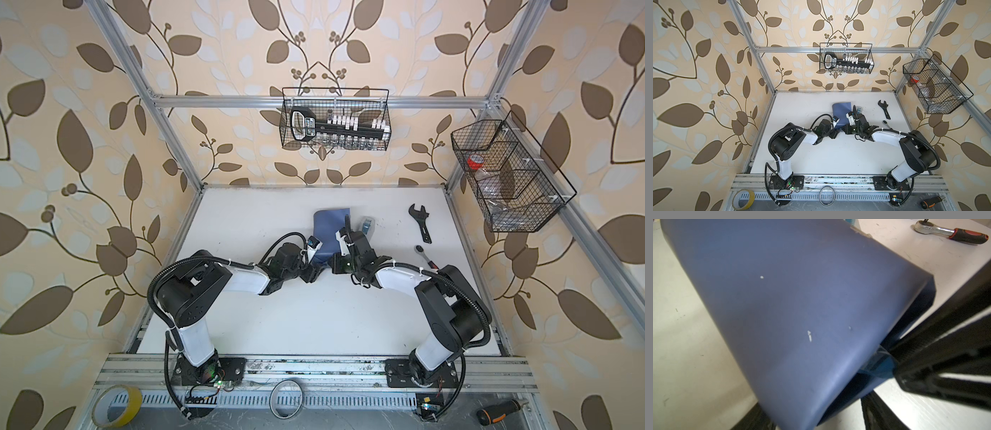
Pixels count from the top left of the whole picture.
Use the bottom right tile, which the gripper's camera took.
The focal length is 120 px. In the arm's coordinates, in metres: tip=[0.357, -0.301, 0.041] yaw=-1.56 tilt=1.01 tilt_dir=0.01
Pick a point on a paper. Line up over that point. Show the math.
Paper: at (781, 310)
Going straight down, the gripper lands at: (821, 392)
Offset right in the picture ≈ -0.022 m
Offset up in the picture ≈ 0.035 m
Picture right, in the arm's axes = (cos(yaw), sin(yaw)) = (cos(-1.56), sin(-1.56)) = (0.011, -1.000)
Picture up, in the arm's axes = (-sin(yaw), cos(yaw)) = (1.000, 0.011)
Move = offset right × picture right + offset up × picture up = -0.022 × (0.011, -1.000) + 0.035 × (1.000, 0.011) = (0.035, 0.022) m
Goal = tip + move = (0.357, -0.301) + (0.035, 0.022) = (0.392, -0.279) m
Length of the move = √(0.035² + 0.022²) = 0.041 m
Lined up before the move (within 0.02 m)? 0.041 ≥ 0.02, so no
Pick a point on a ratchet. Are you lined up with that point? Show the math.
Ratchet: at (949, 233)
Going straight down, the gripper lands at: (821, 392)
Offset right in the picture ≈ 0.287 m
Offset up in the picture ≈ 0.285 m
Picture right, in the arm's axes = (cos(yaw), sin(yaw)) = (cos(-1.56), sin(-1.56)) = (0.011, -1.000)
Picture up, in the arm's axes = (-sin(yaw), cos(yaw)) = (1.000, 0.011)
Move = offset right × picture right + offset up × picture up = 0.287 × (0.011, -1.000) + 0.285 × (1.000, 0.011) = (0.288, -0.284) m
Goal = tip + move = (0.357, -0.301) + (0.288, -0.284) = (0.645, -0.585) m
Length of the move = √(0.288² + (-0.284)²) = 0.404 m
Lined up (within 0.02 m)? 0.404 ≥ 0.02, so no
